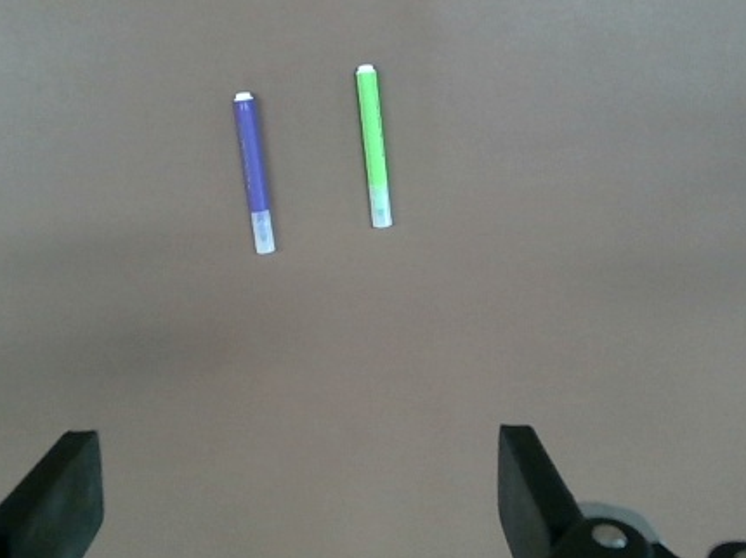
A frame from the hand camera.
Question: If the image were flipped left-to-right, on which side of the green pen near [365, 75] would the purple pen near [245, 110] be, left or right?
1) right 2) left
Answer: 1) right

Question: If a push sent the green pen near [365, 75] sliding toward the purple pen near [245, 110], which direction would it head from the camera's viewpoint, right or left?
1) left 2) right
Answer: 1) left

